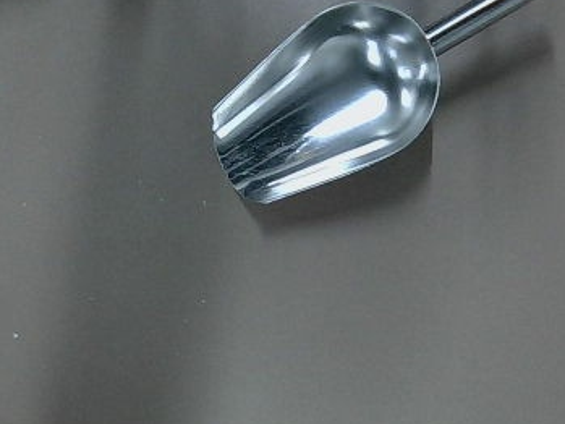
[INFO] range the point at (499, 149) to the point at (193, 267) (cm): 20.9
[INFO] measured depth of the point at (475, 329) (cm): 45.6
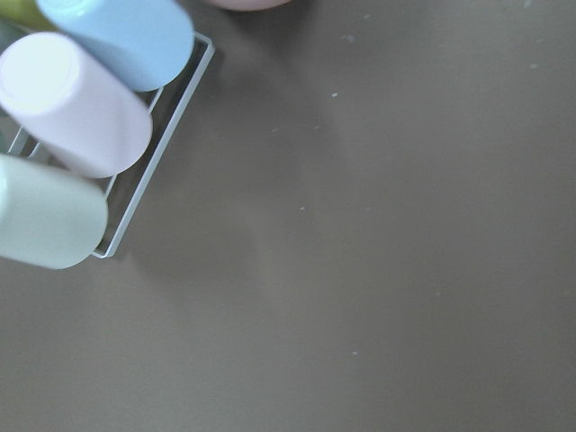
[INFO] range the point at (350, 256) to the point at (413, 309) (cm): 7.4
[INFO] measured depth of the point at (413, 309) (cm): 38.0
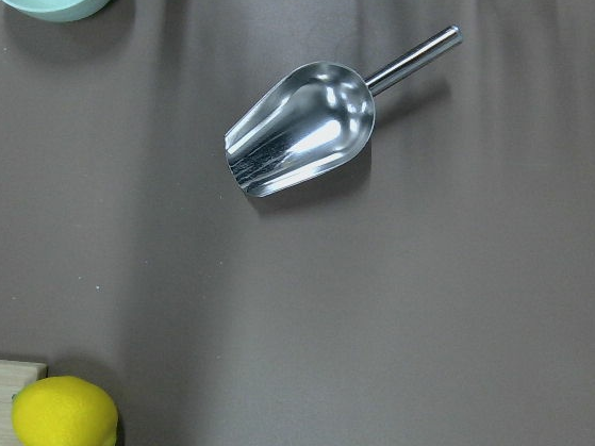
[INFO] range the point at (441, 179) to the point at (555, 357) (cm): 19.2
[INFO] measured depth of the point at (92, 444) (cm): 40.2
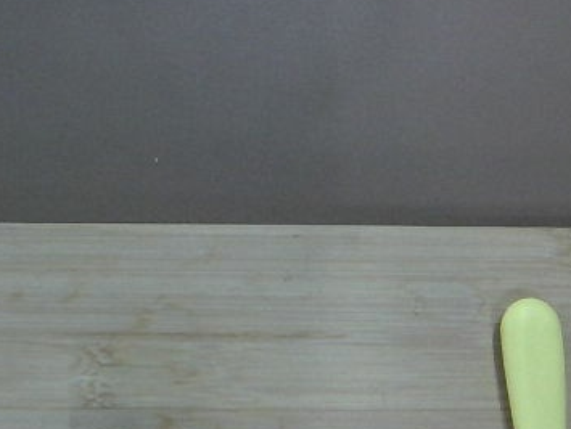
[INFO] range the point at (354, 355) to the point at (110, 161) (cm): 11.4
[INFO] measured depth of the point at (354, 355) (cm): 27.0
